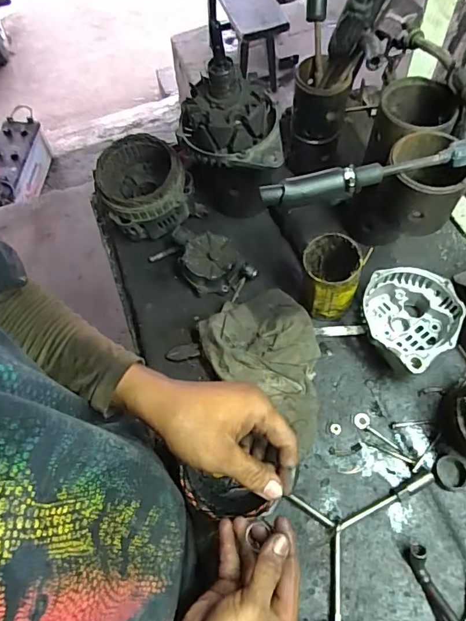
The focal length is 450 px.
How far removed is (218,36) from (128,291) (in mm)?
385

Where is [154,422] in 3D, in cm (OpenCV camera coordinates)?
(-6.4, 9.0, 36.1)

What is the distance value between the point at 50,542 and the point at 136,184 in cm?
60.2

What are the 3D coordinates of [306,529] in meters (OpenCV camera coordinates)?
(0.089, 0.264, 0.533)

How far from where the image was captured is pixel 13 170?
2100 mm

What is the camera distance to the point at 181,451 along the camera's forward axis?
352 millimetres

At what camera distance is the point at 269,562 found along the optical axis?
386 millimetres

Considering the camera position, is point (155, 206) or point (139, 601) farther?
point (155, 206)

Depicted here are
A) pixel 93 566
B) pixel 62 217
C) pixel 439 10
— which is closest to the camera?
pixel 93 566

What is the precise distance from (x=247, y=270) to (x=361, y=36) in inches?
13.07

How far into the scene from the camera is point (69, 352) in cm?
39.1

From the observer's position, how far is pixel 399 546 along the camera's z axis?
51.9 centimetres

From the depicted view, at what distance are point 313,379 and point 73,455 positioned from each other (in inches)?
15.08

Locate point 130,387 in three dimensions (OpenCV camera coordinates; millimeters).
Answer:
(-85, 64, 373)

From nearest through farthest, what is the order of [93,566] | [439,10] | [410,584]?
1. [93,566]
2. [410,584]
3. [439,10]

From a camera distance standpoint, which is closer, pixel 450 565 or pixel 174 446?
pixel 174 446

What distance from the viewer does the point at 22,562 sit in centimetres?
24.9

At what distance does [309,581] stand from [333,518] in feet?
0.244

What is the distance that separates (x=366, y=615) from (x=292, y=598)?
0.158m

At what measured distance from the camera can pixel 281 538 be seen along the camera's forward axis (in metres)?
0.399

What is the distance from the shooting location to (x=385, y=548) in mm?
517

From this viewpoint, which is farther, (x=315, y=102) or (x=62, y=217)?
(x=62, y=217)

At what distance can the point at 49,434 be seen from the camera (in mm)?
271
